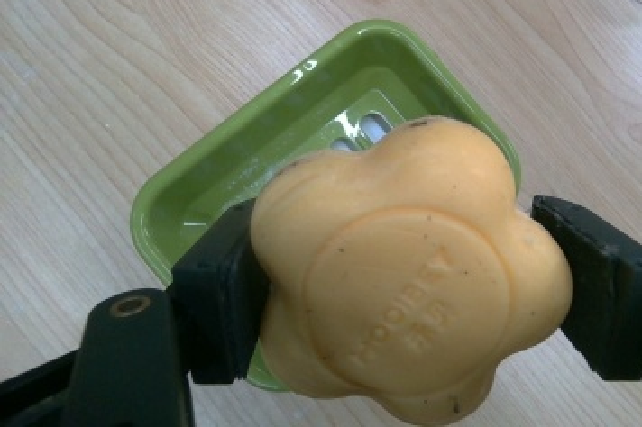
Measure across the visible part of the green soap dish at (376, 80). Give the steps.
Real size ≈ 12.1 cm
Edges: (142, 187), (467, 95)
Size in pixels = sqrt((467 - 142)^2 + (187 - 95)^2) = 338 px
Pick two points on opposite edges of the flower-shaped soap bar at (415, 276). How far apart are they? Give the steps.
Real size ≈ 5.8 cm
Edges: (261, 328), (547, 232)
Size in pixels = sqrt((547 - 261)^2 + (328 - 232)^2) = 302 px
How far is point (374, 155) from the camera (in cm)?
6.7
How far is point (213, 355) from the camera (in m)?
0.07
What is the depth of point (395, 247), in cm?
6.2
